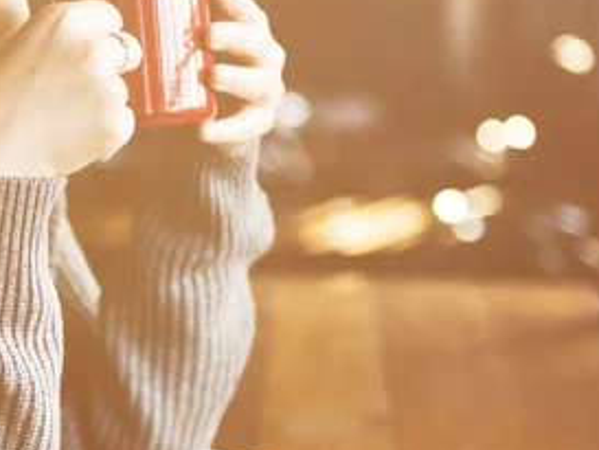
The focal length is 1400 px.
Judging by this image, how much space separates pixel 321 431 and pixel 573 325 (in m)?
0.44

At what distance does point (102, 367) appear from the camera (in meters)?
1.08

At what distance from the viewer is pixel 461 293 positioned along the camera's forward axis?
1717 millimetres

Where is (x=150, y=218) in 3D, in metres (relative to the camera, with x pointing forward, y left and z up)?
(1.09, 0.12, 0.01)

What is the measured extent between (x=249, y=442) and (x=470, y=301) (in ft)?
1.82

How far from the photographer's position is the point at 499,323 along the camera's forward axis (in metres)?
1.58

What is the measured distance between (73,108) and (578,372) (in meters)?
0.73

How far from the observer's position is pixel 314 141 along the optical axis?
221 inches

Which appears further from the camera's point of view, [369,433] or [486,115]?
[486,115]

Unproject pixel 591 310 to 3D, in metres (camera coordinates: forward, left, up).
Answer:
(1.60, -0.32, -0.10)

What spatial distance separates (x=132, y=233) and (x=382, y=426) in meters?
0.29

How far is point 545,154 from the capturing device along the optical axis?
4414 millimetres

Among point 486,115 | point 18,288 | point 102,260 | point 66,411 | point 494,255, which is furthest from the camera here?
point 486,115

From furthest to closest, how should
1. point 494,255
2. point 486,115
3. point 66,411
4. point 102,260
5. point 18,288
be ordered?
point 486,115 → point 494,255 → point 102,260 → point 66,411 → point 18,288

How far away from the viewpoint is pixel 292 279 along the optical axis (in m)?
1.77

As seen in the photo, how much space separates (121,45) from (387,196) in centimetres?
442

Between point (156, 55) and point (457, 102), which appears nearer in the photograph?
point (156, 55)

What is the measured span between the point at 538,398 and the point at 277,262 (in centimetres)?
286

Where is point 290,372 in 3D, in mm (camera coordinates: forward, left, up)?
(1394, 9, -146)

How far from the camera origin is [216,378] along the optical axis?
1.09 metres

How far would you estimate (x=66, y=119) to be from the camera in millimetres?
809

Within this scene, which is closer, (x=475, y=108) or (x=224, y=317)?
(x=224, y=317)

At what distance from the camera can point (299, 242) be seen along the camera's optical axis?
4474mm
